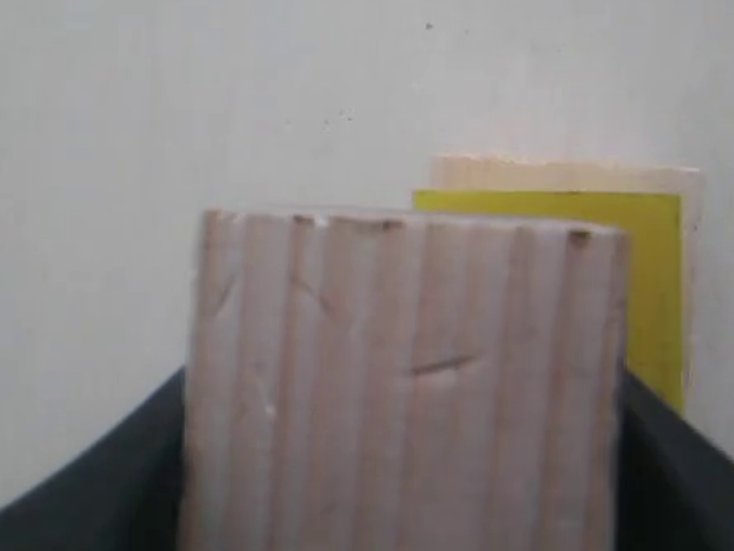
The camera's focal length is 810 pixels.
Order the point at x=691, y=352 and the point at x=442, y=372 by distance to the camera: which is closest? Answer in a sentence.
The point at x=442, y=372 is in front.
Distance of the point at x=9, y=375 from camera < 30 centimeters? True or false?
False.
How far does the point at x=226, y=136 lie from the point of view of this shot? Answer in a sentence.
It's about 33.7 centimeters away.
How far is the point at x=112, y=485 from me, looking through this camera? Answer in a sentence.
It's roughly 8.2 centimeters from the lens.
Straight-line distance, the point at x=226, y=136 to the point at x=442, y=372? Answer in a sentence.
The distance is about 26.9 centimeters.
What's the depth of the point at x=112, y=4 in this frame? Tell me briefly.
Estimated at 34.5 centimeters.
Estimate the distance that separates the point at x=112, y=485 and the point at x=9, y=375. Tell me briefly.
~31.1 centimeters
